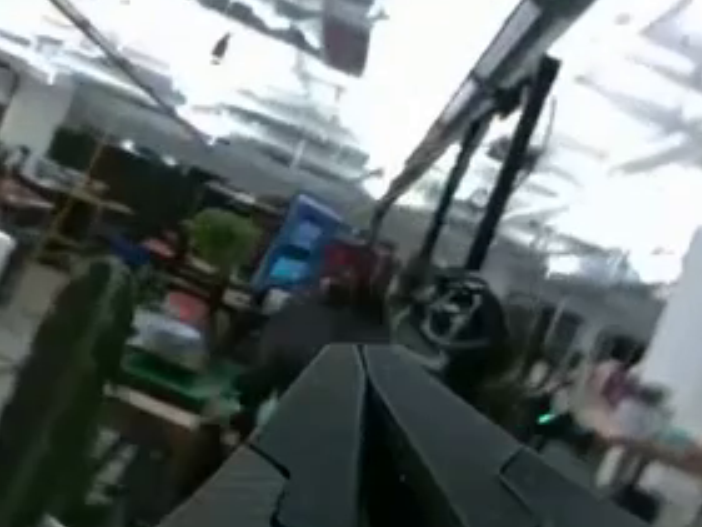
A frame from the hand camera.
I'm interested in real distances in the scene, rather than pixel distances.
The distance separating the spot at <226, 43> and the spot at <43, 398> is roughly 486.4 cm.
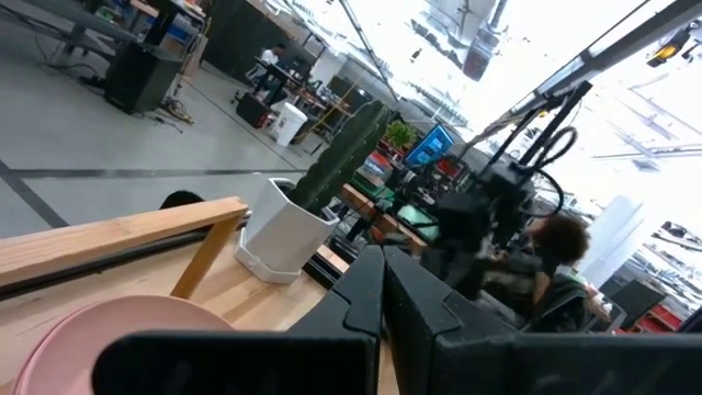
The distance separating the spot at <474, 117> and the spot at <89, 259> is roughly 513.6 cm.
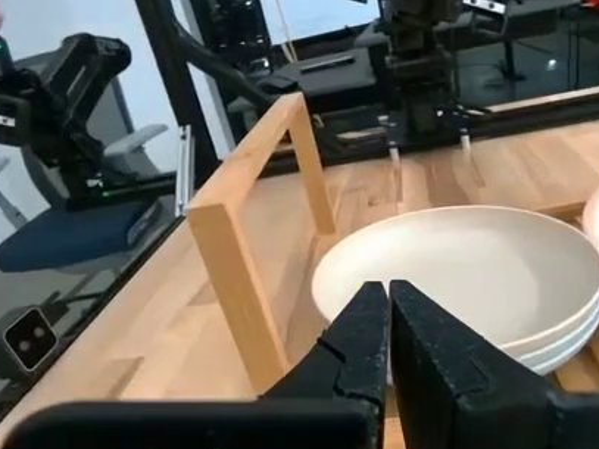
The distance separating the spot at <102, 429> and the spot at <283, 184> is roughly 70.7 cm.
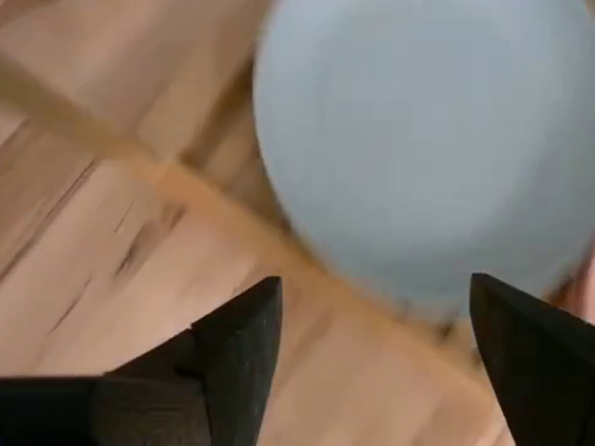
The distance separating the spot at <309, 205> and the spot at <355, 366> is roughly 9.1 cm.
